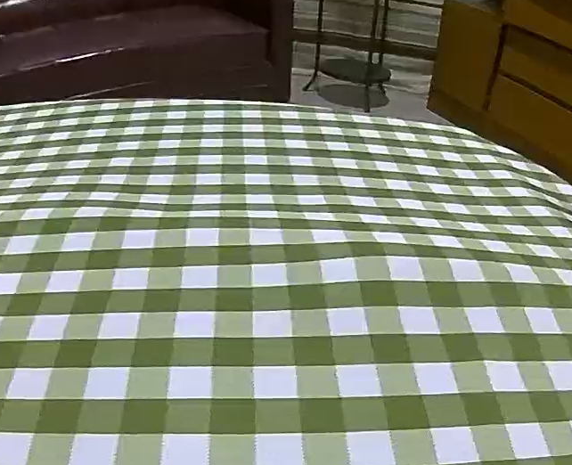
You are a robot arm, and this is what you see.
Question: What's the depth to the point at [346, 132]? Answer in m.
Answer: I'd estimate 0.398 meters.

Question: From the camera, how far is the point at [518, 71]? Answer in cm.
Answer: Close to 162.6 centimeters.

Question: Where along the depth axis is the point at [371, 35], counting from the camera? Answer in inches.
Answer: Its depth is about 79.7 inches.

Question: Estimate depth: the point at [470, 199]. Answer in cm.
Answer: Close to 32.8 centimeters.

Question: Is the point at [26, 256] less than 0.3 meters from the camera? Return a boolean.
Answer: true

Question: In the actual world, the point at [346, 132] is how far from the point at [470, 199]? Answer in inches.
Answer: They're about 4.4 inches apart.

